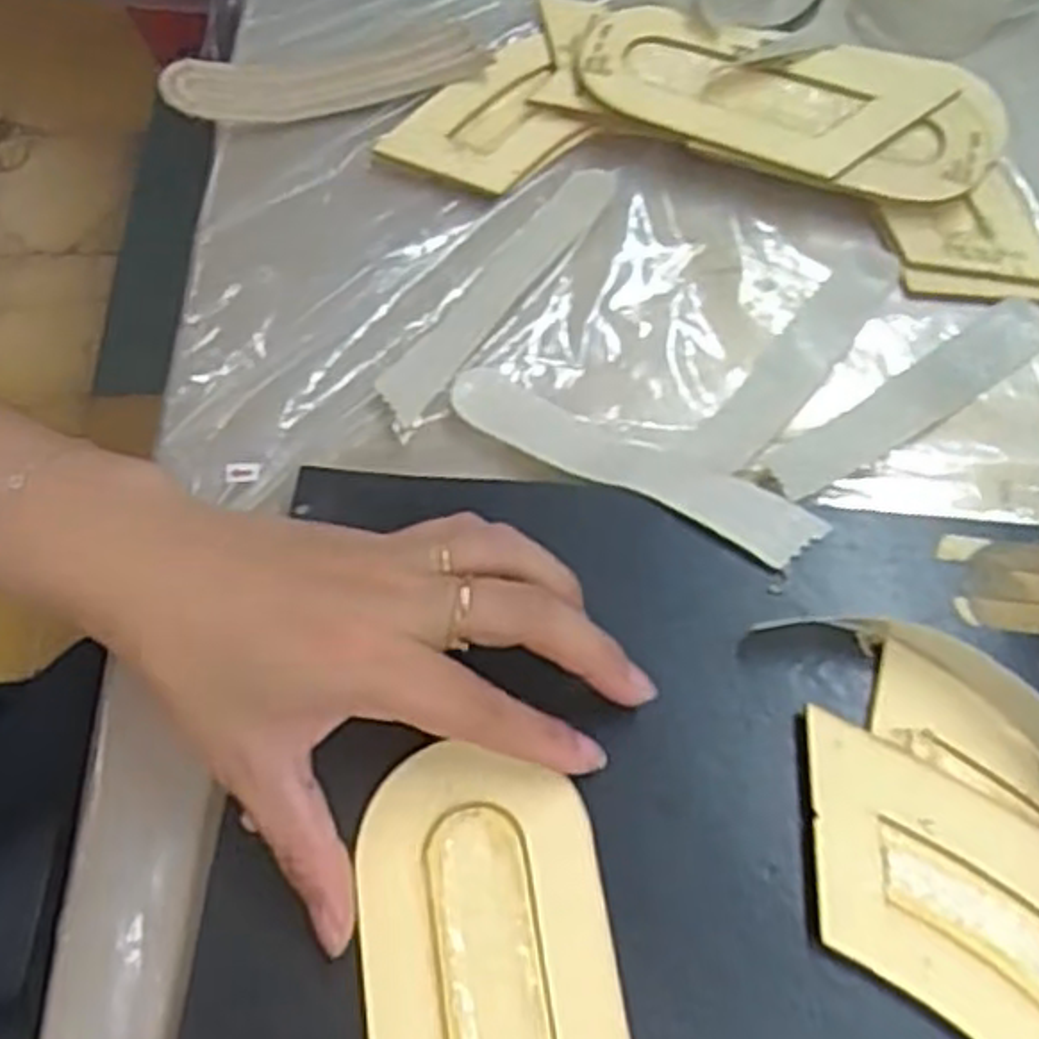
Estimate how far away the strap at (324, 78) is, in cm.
49.0
